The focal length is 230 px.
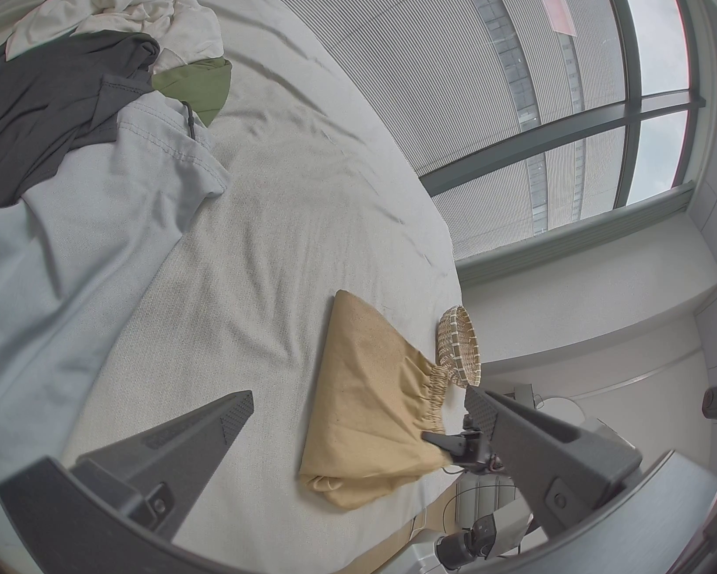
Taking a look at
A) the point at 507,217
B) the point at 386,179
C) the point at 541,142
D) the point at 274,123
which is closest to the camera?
the point at 274,123

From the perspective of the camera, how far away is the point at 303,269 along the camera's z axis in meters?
0.294

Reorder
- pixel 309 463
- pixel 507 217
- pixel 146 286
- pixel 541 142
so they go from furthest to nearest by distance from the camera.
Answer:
pixel 507 217 → pixel 541 142 → pixel 309 463 → pixel 146 286

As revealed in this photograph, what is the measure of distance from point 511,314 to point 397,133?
66.71 inches

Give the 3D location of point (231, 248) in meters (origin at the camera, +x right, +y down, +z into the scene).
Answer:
(-0.132, -0.039, 0.215)

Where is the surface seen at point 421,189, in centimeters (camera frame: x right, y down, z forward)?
(34.3, -52.8, 114.7)

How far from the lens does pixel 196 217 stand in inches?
7.31

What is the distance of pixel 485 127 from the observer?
40.45 inches

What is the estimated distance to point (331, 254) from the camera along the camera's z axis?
1.154ft

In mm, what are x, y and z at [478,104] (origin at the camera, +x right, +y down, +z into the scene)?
(652, -975, 917)

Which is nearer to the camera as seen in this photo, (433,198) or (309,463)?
(309,463)

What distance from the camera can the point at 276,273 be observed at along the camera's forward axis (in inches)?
10.12

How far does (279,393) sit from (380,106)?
1320 mm

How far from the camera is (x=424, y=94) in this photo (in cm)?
91.6

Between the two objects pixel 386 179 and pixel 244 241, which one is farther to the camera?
pixel 386 179

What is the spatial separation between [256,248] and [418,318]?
0.450 metres

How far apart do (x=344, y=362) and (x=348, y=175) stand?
0.387 m

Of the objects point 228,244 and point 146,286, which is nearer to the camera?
point 146,286

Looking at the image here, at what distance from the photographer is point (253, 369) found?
204 mm

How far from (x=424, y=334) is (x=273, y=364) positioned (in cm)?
45.2

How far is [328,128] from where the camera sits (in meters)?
0.439

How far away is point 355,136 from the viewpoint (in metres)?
0.547

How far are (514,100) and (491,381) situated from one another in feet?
8.009
